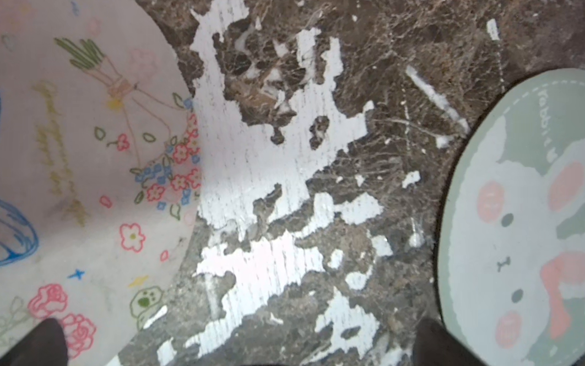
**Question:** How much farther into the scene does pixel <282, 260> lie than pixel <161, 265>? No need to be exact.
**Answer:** 0.03 metres

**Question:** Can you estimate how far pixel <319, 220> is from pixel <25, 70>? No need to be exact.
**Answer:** 0.13 metres

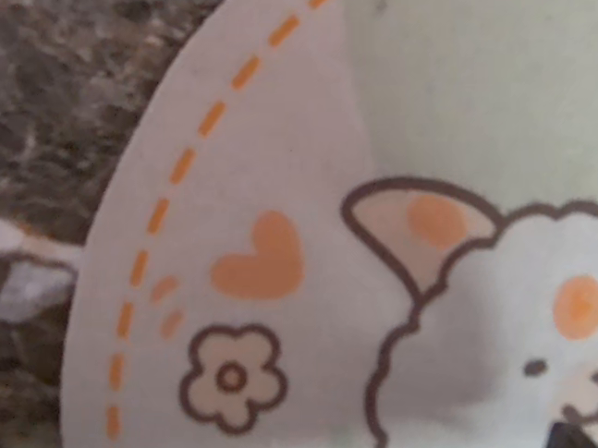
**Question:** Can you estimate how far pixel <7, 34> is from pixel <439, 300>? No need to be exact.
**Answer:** 0.08 metres

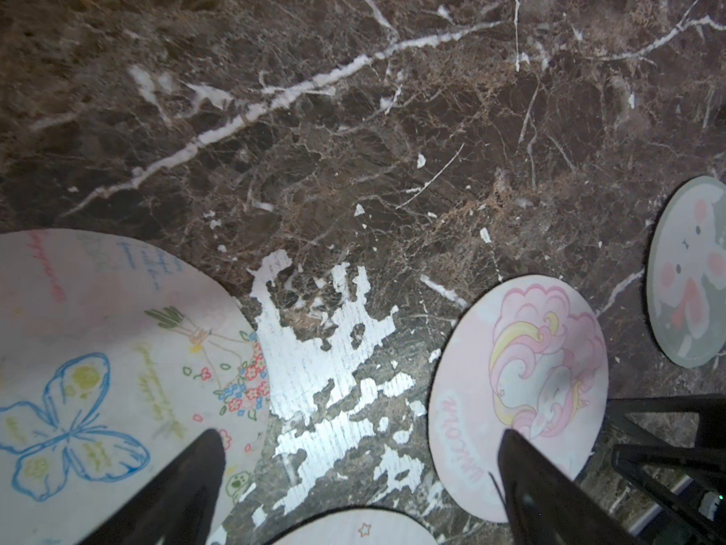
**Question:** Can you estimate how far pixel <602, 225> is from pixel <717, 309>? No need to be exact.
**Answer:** 0.20 metres

